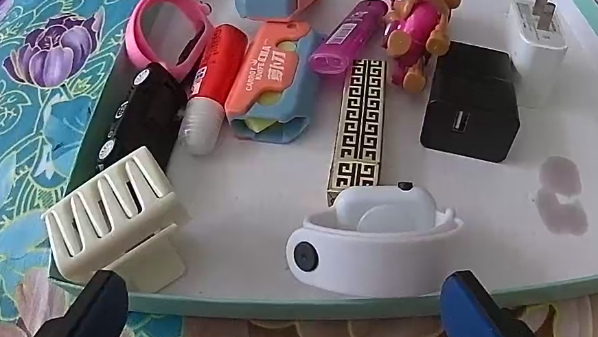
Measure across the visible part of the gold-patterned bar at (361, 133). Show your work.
Actual size: about 2.0 cm
Endpoints: (337, 129), (383, 137)
Apparent size = sqrt((383 - 337)^2 + (137 - 129)^2) = 47 px
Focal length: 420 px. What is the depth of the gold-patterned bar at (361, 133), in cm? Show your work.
Depth = focal length * actual size / apparent size = 420 * 2.0 / 47 = 17.9 cm
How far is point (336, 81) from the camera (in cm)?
21.6
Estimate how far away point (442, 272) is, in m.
0.125
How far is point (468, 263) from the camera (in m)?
0.155
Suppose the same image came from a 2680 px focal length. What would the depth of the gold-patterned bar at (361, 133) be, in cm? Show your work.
Depth = focal length * actual size / apparent size = 2680 * 2.0 / 47 = 114.0 cm
